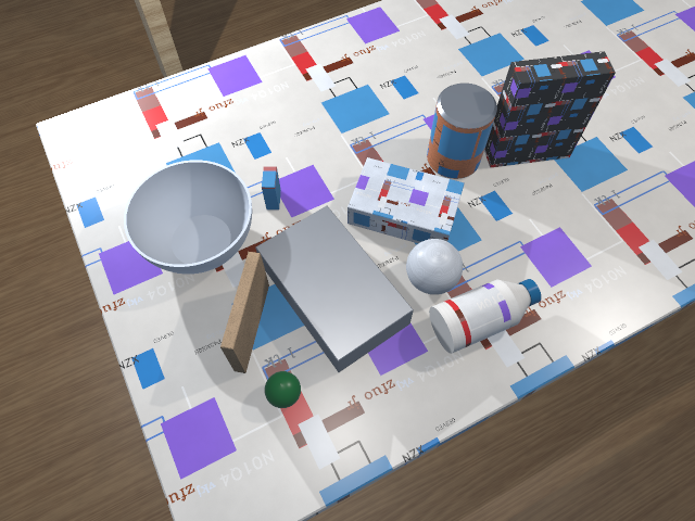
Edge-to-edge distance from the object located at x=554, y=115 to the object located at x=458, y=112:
1 cm
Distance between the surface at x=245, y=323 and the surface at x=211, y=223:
19 cm
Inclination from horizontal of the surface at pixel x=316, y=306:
0°
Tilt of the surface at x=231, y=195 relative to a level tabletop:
63°
